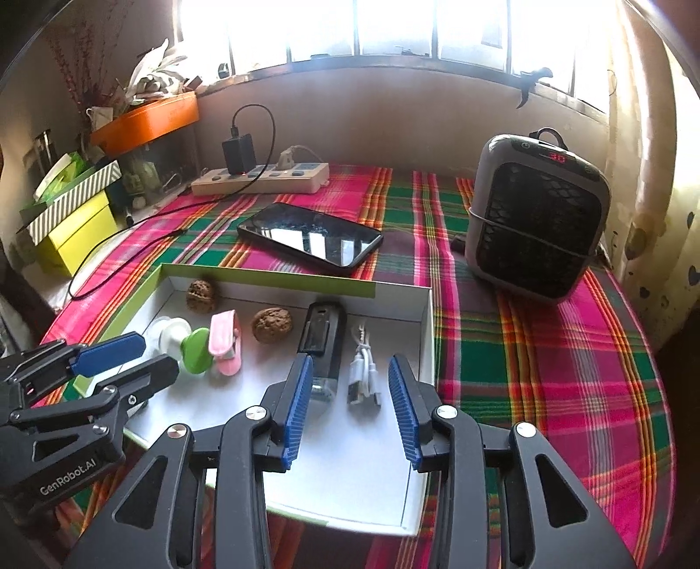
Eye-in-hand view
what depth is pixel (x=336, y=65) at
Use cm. about 36.1 cm
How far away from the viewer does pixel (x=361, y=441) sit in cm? about 13.6 cm
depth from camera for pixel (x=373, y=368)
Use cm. about 15.6 cm
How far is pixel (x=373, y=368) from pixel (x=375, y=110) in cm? about 44.9 cm
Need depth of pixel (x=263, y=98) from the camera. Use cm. about 42.2 cm
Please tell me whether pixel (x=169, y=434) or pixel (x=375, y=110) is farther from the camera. pixel (x=375, y=110)
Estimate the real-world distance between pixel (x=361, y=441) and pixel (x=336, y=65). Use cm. about 54.8 cm
